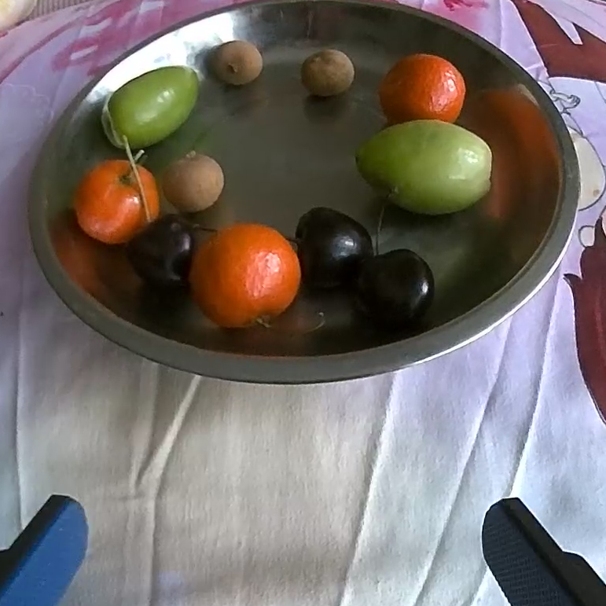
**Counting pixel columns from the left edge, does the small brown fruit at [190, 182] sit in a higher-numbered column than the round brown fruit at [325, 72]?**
No

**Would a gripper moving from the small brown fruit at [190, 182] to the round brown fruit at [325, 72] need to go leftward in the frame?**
No

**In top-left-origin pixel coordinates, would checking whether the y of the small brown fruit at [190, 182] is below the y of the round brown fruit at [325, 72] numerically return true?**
No

